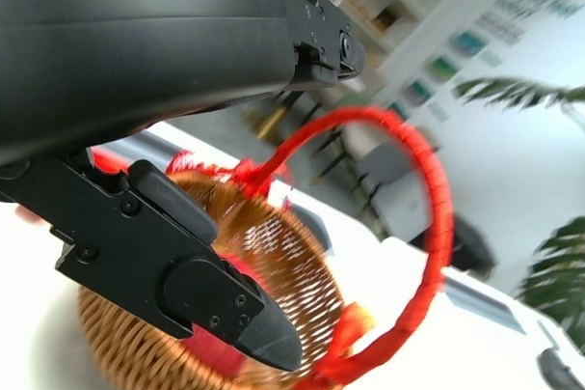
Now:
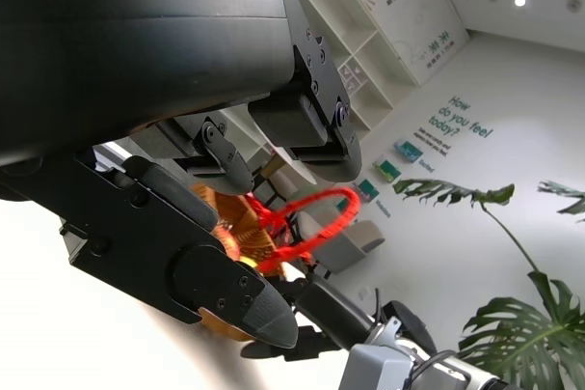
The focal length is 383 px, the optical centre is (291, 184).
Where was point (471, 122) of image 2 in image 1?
out of view
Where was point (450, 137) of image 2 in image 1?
[521, 21]
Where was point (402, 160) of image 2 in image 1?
[460, 55]
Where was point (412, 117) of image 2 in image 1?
[473, 1]
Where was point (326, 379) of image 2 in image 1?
[394, 387]
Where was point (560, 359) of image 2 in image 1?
out of view
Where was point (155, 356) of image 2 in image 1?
out of view
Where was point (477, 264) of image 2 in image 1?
[548, 170]
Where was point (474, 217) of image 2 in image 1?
[547, 117]
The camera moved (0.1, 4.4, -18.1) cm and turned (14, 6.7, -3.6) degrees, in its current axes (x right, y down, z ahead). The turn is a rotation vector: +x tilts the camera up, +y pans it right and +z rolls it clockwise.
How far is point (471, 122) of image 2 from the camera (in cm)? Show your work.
Match in image 1: out of view, so can't triangulate
Depth ≈ 329.9 cm
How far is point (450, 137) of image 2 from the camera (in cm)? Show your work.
Match in image 1: (521, 21)
Lens distortion: small
Without the rotation = (521, 21) rotated by (-14, -6.7, 3.6) degrees = (458, 140)
Parallax in x = 458 − 450 = 8 px, too small to triangulate
Depth ≈ 336.9 cm
